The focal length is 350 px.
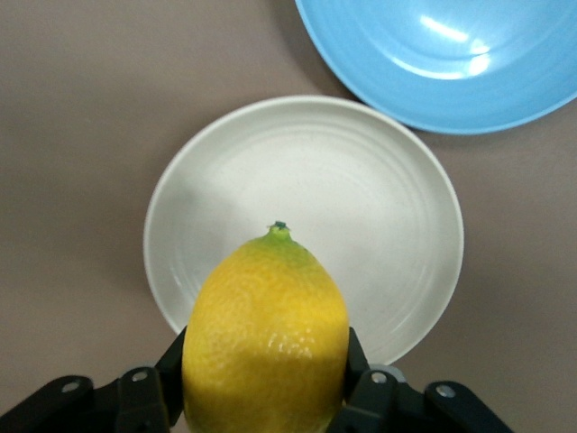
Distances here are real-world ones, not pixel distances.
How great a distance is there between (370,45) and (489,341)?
229 mm

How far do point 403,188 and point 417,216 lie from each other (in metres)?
0.021

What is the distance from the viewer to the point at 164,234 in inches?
8.31

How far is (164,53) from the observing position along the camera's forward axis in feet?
0.642

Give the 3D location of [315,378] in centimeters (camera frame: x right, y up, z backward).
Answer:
(0.8, -5.0, -11.1)

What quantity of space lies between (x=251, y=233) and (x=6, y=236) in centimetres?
16.5

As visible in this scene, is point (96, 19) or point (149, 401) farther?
point (96, 19)

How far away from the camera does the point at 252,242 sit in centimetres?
13.3

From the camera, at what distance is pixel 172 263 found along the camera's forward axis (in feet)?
0.725

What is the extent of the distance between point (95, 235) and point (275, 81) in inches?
6.11

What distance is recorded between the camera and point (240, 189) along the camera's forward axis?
214 mm

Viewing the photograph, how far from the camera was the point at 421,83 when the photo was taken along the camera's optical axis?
190 mm

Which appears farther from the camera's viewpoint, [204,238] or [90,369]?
[90,369]

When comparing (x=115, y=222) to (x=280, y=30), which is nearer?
(x=280, y=30)

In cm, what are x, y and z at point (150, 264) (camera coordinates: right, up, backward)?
(-8.5, -2.7, -21.1)

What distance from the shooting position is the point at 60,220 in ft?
0.751

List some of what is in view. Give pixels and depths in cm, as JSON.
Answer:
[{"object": "oval yellow lemon", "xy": [268, 338], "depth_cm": 10.8}]

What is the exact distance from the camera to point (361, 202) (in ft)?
0.718
